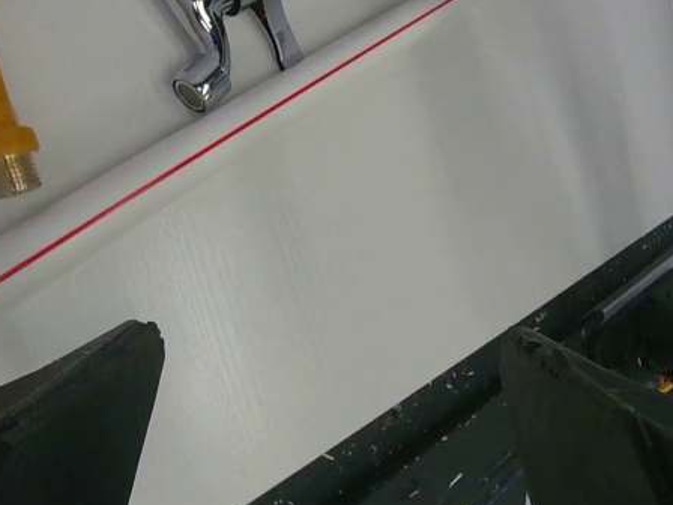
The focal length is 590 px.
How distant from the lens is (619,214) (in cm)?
54.9

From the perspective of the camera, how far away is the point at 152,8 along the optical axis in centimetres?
27.6

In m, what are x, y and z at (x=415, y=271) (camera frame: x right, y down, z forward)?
(0.050, 0.012, 0.374)

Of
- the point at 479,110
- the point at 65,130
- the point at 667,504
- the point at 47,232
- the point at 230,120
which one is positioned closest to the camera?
the point at 667,504

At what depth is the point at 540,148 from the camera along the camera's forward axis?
472mm

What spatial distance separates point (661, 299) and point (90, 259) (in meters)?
0.508

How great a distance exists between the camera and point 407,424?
0.364m

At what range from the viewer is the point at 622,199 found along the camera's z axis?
0.554 metres

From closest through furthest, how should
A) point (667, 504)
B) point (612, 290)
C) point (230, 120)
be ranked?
point (667, 504), point (230, 120), point (612, 290)

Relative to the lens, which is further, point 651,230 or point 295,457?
point 651,230

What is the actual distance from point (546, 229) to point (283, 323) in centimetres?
26.0

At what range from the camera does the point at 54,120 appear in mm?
246

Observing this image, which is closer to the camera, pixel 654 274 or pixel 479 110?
pixel 479 110

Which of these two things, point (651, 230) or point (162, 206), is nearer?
point (162, 206)

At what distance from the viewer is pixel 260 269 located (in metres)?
0.303

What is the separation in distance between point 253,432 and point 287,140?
6.04 inches

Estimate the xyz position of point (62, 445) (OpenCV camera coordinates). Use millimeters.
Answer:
(-46, 32, 97)

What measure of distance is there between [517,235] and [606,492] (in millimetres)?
371

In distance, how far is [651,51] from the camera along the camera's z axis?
614mm

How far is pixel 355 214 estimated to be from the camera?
34.7 centimetres

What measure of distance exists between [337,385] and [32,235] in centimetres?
17.7

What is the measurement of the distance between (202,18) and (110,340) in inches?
7.73

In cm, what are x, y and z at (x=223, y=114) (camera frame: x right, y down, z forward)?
(-5.4, -6.6, 28.4)
